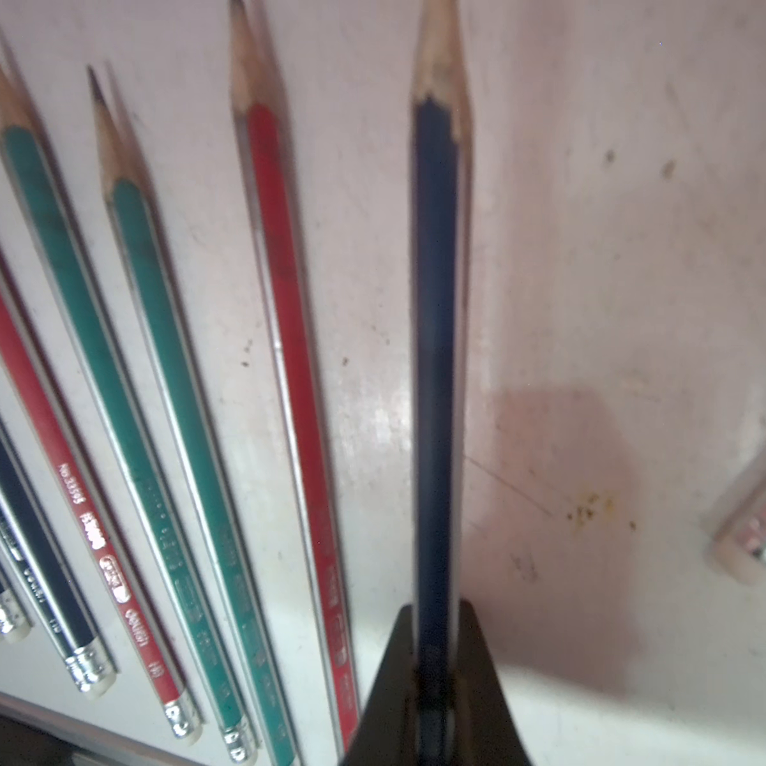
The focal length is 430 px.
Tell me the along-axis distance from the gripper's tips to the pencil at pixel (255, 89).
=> ~2.2 centimetres
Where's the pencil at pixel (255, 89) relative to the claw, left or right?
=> Left
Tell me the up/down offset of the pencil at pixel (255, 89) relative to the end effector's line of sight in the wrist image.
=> 9.7 centimetres up
